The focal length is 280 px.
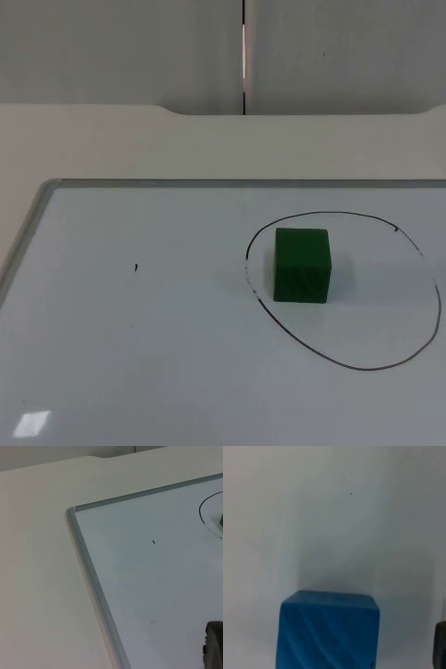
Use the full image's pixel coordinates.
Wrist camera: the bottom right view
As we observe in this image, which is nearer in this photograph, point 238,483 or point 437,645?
point 437,645

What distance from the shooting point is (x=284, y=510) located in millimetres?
193

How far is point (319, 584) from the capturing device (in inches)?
7.55

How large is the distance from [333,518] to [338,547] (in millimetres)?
20

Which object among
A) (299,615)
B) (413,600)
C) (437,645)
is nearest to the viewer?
(437,645)

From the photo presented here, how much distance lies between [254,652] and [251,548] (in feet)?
0.23

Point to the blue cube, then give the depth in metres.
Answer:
(328, 629), 0.139 metres

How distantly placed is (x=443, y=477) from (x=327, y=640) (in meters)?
0.13

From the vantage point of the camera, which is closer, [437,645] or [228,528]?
[437,645]

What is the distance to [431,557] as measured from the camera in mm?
186

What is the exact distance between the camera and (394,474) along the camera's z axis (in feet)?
0.62

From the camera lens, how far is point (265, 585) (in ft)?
0.64

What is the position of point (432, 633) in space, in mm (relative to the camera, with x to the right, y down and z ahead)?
(66, 51, 186)

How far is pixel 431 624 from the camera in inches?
7.32

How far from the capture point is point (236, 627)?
0.20m

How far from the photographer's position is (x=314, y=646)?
140 millimetres

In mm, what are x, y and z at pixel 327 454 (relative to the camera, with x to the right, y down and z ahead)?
(-4, -69, 191)

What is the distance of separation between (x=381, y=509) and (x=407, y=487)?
2.2 cm
